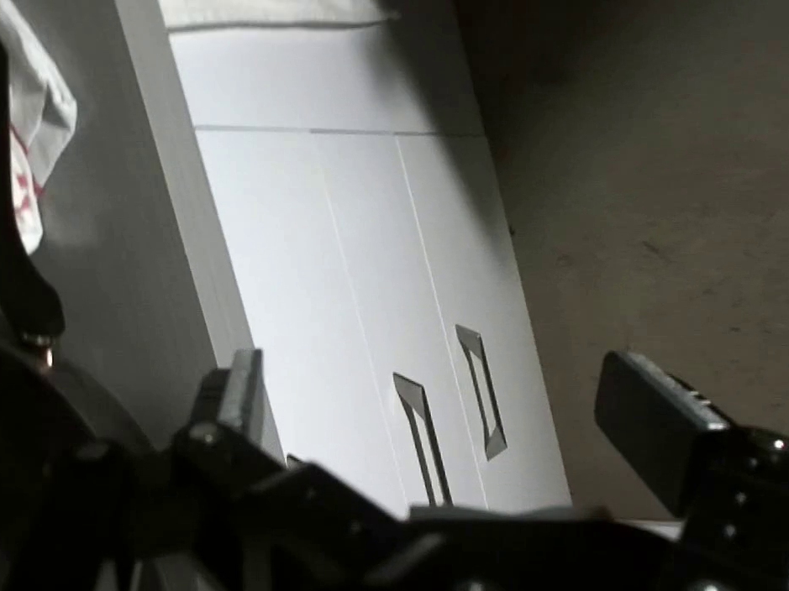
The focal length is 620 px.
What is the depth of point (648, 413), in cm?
13.9
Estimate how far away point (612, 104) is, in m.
1.002
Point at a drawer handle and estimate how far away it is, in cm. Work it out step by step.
Location: (469, 337)
Edge pixels: (467, 328), (497, 454)
Size in pixels = √((497 − 467)² + (454 − 328)²) = 130 px
Physical size ≈ 18.2 cm
Depth = focal length × physical size ÷ size in pixels = 620 × 18.2 ÷ 130 = 86.8 cm
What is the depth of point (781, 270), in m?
0.930
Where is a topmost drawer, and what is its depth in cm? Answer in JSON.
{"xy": [376, 78], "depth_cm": 80.4}
